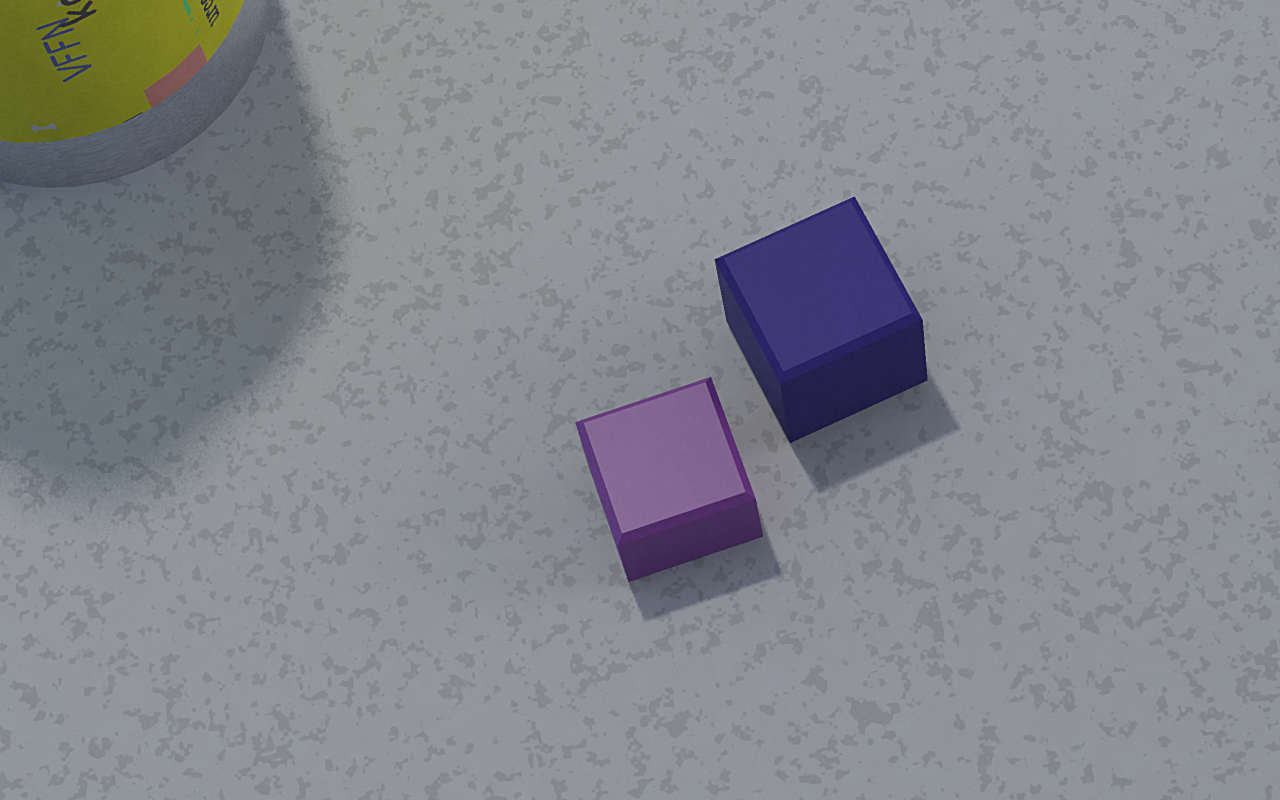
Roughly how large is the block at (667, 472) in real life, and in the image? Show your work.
Real size ≈ 2.5 cm
Opposite edges: (643, 399), (697, 558)
Size in pixels = √((697 - 643)² + (558 - 399)²) = 168 px
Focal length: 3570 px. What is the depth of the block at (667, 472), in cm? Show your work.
Distance from the camera = focal length × real size / size in pixels = 3570 × 2.5 / 168 = 53.1 cm
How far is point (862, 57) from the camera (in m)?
0.57
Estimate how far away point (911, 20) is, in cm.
57.4
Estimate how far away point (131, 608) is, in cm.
54.4
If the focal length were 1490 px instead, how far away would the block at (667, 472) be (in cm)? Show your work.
Distance from the camera = focal length × real size / size in pixels = 1490 × 2.5 / 168 = 22.2 cm
